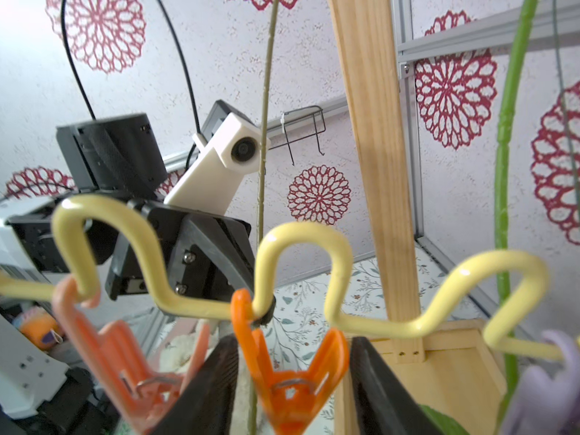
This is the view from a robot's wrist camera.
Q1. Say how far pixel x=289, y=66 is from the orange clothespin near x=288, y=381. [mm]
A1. Somewhere around 550 millimeters.

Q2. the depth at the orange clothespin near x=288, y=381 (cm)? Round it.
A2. I'd estimate 9 centimeters.

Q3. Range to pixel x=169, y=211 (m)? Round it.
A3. Close to 0.16 meters.

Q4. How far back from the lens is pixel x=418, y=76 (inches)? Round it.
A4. Approximately 20 inches.

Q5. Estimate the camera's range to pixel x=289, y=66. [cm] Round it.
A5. Roughly 51 centimeters from the viewpoint.

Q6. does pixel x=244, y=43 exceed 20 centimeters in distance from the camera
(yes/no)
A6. Yes

